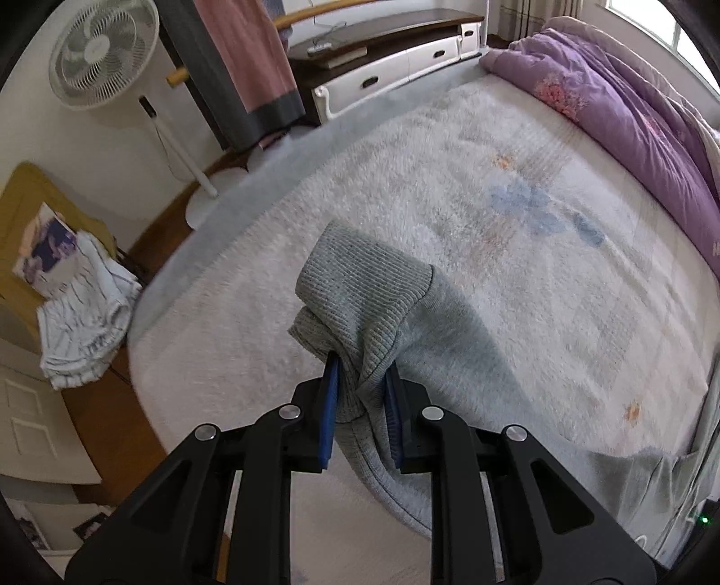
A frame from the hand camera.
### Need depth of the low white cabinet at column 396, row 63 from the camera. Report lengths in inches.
37.7 inches

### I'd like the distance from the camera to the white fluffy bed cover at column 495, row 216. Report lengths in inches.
11.9 inches

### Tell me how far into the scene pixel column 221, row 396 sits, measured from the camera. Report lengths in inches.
10.5 inches

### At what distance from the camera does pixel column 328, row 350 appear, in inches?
5.1 inches

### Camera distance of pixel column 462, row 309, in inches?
5.4 inches

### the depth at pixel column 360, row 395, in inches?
4.7 inches

